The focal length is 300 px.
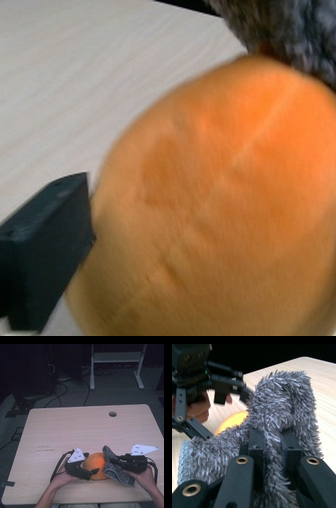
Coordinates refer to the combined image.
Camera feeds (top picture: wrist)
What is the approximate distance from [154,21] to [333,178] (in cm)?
44.3

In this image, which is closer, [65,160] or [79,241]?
[79,241]

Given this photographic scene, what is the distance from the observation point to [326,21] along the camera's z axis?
0.352 ft

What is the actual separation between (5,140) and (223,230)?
0.239 metres

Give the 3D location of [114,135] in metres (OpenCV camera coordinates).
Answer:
(-0.047, -0.029, 0.272)

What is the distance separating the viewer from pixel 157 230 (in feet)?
0.317

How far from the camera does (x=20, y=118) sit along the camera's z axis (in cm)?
29.0

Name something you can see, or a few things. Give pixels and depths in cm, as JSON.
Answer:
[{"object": "round orange soft ball", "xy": [221, 203], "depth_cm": 9.3}]

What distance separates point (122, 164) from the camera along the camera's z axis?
104mm

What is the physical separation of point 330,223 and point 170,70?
0.302 meters

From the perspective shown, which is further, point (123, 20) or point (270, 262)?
point (123, 20)

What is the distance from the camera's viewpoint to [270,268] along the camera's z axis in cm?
9.0

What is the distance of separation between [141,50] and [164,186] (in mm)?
328

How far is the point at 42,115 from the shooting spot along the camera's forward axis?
292 mm

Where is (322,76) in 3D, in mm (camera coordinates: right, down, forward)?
(60, -36, 114)

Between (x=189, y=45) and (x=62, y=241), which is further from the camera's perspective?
(x=189, y=45)

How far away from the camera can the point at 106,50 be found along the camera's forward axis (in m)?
0.388

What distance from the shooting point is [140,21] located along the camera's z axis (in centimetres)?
46.0
